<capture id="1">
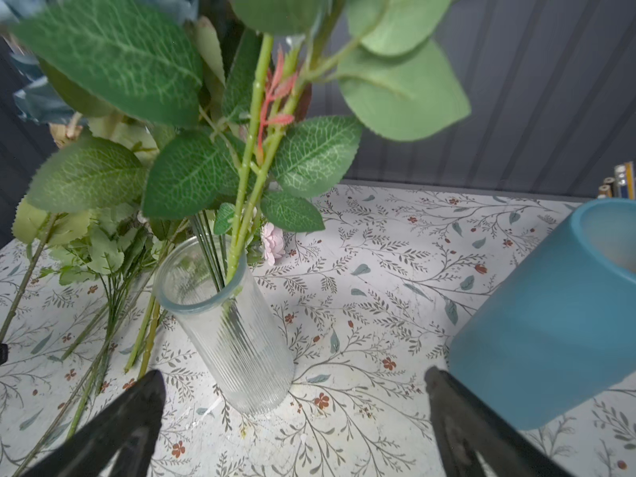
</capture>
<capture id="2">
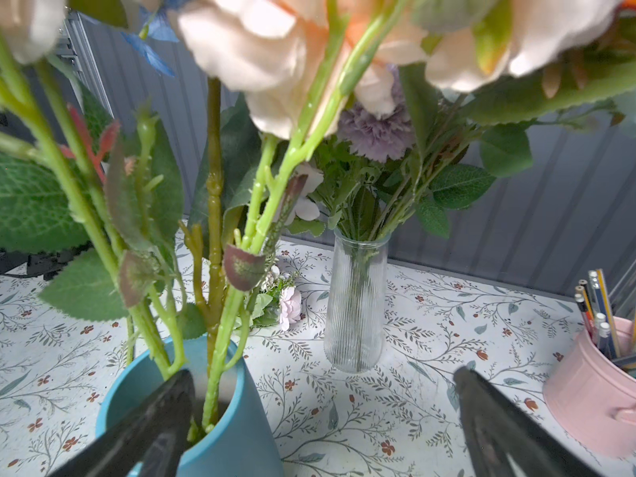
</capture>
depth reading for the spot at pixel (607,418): 10.8 inches
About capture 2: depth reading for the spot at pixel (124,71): 24.3 inches
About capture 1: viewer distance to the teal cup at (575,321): 7.0 inches
